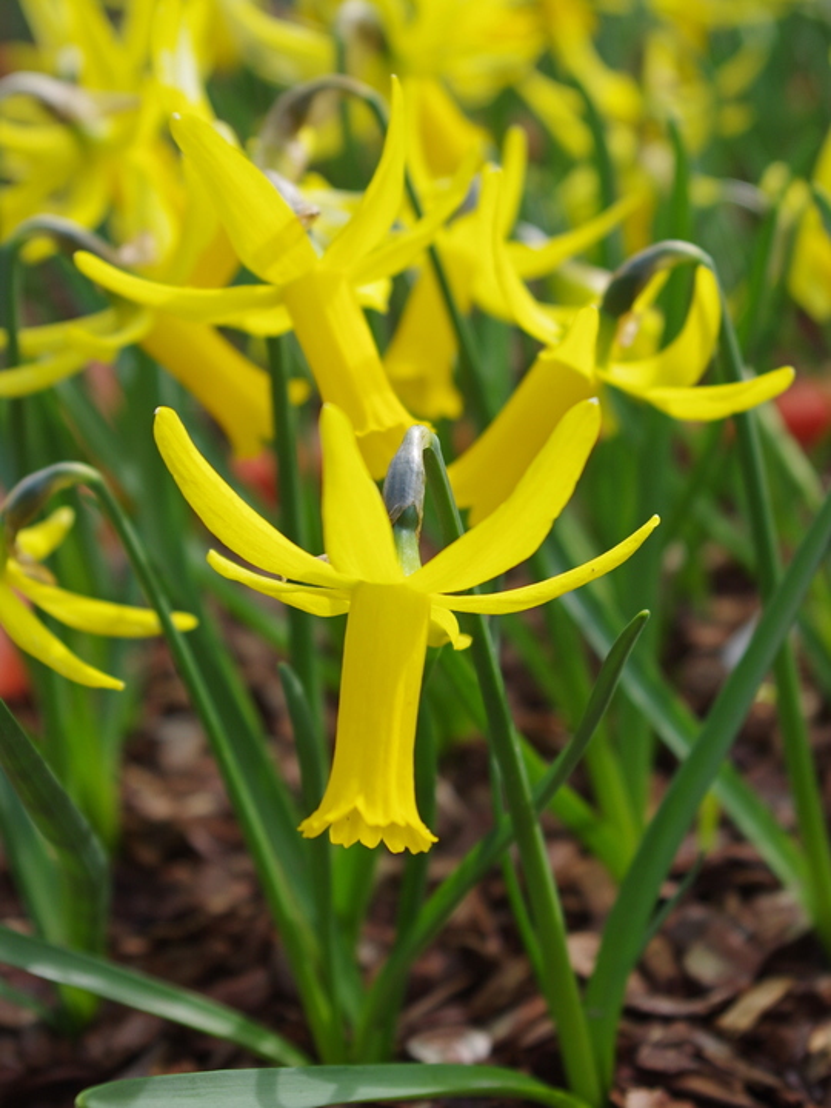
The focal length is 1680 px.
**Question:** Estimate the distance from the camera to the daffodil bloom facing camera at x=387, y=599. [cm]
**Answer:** About 22.2 centimetres

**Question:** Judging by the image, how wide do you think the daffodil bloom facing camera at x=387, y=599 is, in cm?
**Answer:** About 6.5 centimetres

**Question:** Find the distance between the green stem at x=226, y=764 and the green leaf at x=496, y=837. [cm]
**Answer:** About 4.7 centimetres

